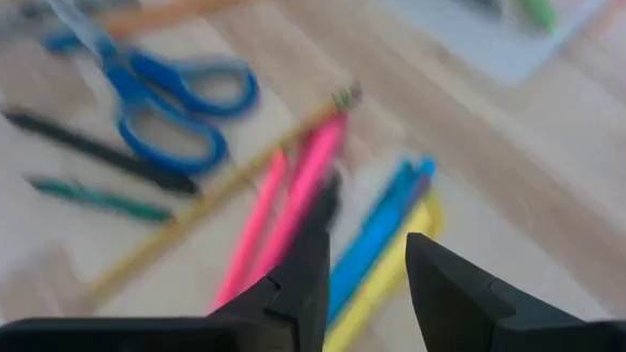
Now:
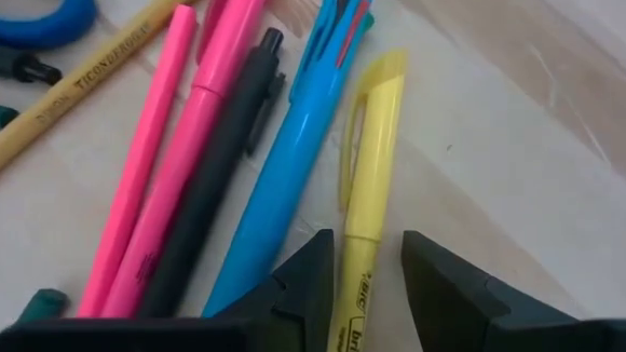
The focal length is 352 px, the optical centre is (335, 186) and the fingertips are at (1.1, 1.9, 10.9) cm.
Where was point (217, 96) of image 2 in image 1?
[300, 215]
